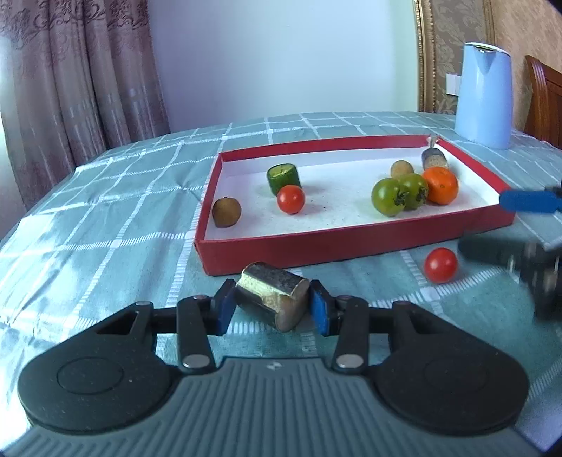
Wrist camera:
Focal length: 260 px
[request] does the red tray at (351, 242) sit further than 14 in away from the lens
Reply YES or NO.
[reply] NO
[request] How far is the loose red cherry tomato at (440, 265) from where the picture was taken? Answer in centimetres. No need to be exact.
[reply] 15 cm
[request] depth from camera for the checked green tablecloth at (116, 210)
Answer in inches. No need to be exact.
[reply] 12 in
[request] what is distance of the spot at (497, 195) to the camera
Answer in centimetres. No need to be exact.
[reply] 22 cm
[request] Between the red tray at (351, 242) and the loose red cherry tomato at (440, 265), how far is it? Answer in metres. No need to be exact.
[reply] 0.07 m
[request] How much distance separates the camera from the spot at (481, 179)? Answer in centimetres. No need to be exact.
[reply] 24 cm
